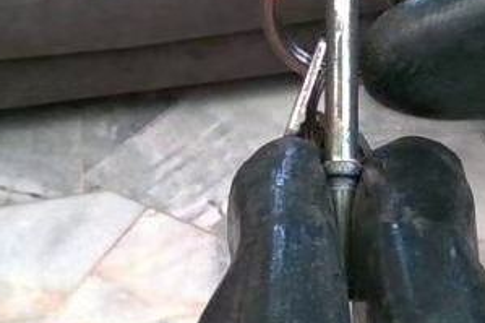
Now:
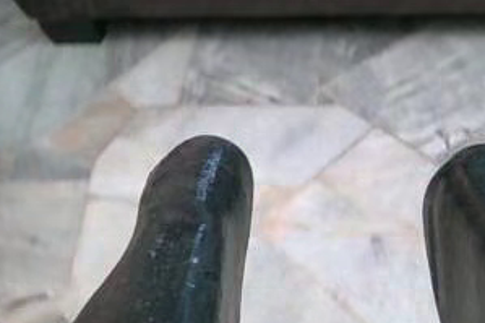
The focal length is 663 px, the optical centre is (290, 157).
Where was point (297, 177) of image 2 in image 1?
[71, 276]
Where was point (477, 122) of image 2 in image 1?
hidden
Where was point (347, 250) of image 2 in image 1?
out of view
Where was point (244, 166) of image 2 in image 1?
on the gripper
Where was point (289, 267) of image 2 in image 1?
out of view
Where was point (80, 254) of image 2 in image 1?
out of view
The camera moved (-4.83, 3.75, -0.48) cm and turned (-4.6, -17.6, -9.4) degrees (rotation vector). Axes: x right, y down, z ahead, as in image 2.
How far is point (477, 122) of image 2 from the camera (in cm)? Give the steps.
In image 1: hidden, so can't triangulate
Estimated depth ~ 121.9 cm
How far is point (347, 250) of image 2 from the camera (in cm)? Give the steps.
In image 1: out of view, so can't triangulate
Estimated depth ~ 106.8 cm
